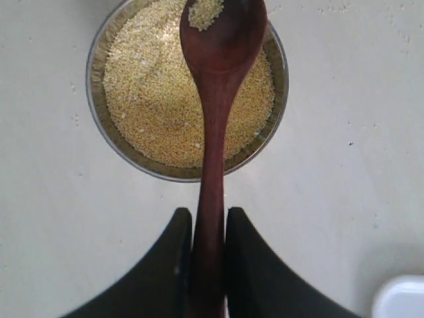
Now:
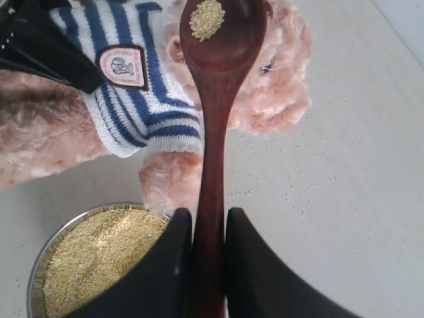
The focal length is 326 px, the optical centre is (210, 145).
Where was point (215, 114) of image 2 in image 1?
moved
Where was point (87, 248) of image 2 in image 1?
[150, 43]
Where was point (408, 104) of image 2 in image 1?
out of view
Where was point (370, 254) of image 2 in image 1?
out of view
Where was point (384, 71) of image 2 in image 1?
out of view
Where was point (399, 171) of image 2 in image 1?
out of view
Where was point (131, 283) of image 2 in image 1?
on the gripper
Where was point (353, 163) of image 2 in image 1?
out of view
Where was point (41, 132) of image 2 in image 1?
out of view
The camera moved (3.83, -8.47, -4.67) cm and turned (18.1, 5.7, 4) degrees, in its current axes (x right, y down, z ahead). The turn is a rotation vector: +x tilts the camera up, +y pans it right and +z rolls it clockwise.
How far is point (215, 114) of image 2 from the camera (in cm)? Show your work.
Same point in image 1: it moved, so can't triangulate
Depth ≈ 11.6 cm
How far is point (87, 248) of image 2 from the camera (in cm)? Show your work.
Same point in image 1: (150, 43)
Lens distortion: small
Without the rotation = (150, 43) rotated by (-18.1, -5.7, -4) degrees = (116, 153)
Shift in y = 153 - 248 = -95 px
Pixels from centre = 153 - 145 = 8 px
Depth = (focal length * move down - pixels from centre * move ahead) / shift = (326 * (-8.47) - 8 * (-4.67)) / (-95) = (-2761.22 - (-37.36)) / (-95) = -2723.86 / (-95) = 28.7 cm
